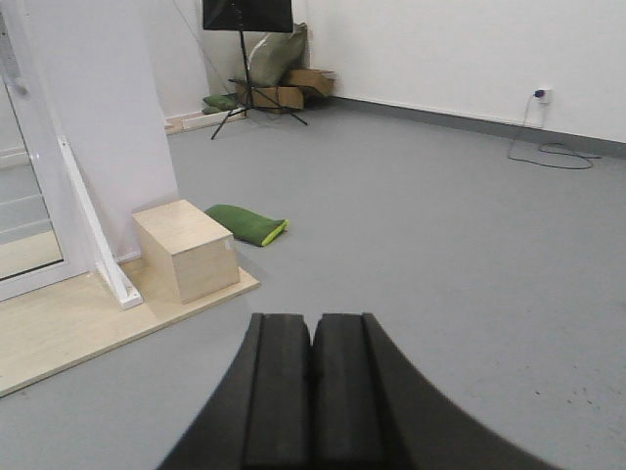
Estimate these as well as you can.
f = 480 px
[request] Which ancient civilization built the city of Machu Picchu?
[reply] Machu Picchu was built by the Inca civilization.
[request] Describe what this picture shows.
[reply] A robot's dark gripper faces a mostly empty room with a grey floor, white walls, a pale wooden box on a wooden base, a green cloth item, a black stand and a cable by the wall.
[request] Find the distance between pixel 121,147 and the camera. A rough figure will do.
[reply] 2.0 metres
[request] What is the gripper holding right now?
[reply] Nothing.
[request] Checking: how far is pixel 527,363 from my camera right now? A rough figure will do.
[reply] 1.4 metres
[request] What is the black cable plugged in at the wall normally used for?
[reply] It is normally used to carry electricity or a signal to a device.
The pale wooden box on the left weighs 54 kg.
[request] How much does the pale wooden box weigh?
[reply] The pale wooden box weighs 54 kg.
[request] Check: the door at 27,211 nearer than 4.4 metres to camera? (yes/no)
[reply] yes
